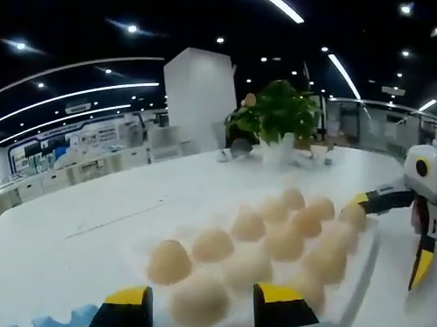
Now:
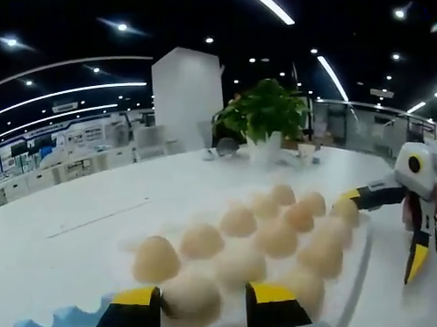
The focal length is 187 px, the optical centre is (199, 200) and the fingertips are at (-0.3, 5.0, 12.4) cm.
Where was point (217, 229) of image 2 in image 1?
[228, 233]
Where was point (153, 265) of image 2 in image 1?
[165, 267]
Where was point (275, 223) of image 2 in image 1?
[284, 227]
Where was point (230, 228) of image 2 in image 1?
[240, 233]
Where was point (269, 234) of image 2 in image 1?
[278, 238]
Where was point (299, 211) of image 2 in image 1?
[308, 216]
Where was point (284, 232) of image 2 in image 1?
[291, 237]
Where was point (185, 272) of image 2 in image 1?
[195, 274]
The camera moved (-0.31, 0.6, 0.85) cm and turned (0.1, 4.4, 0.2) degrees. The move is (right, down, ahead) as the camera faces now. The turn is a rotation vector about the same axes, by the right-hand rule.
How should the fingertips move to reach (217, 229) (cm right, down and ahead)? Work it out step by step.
In image 1: (228, 233)
Lens distortion: small
Corrected for the turn = (228, 233) rotated by (-0.1, -4.4, -0.2) degrees = (214, 233)
Disparity in y = 233 - 229 = 4 px, too small to triangulate
Depth by eye ≈ 18.5 cm
Right of the camera = (x - centre x) × depth / focal length = (217 - 199) × 18.5 / 187 = 1.8 cm
Down from the camera = (y - centre y) × depth / focal length = (229 - 200) × 18.5 / 187 = 2.9 cm
Offset = (right, down, depth) - fingertips = (1.8, 2.9, 18.5) - (-0.3, 5.0, 12.4) = (2.1, -2.1, 6.1) cm
Would the fingertips close on that exact spot? no
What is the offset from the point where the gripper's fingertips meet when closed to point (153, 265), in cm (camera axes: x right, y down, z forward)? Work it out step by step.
In image 1: (165, 267)
Lens distortion: small
Corrected for the turn = (165, 267) rotated by (-0.1, -4.4, -0.2) degrees = (150, 269)
Disparity in y = 269 - 265 = 4 px, too small to triangulate
Depth by eye ≈ 14.1 cm
Right of the camera ≈ -3.7 cm
Down from the camera ≈ 5.2 cm
Offset = (right, down, depth) - fingertips = (-3.7, 5.2, 14.1) - (-0.3, 5.0, 12.4) = (-3.4, 0.2, 1.7) cm
Would the fingertips close on that exact spot? no
